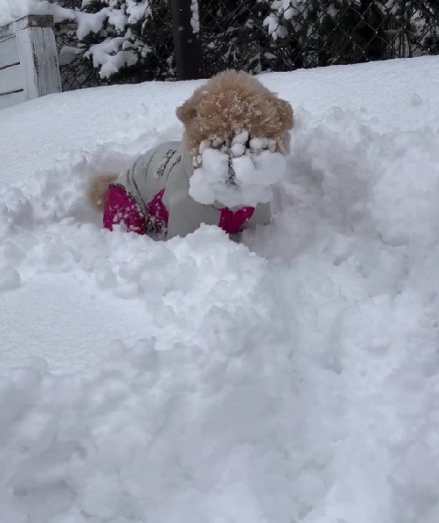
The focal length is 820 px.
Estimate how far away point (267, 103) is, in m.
1.183
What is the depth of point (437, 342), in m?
1.069
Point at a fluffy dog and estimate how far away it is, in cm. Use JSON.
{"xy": [206, 164], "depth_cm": 115.4}
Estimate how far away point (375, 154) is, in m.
1.290
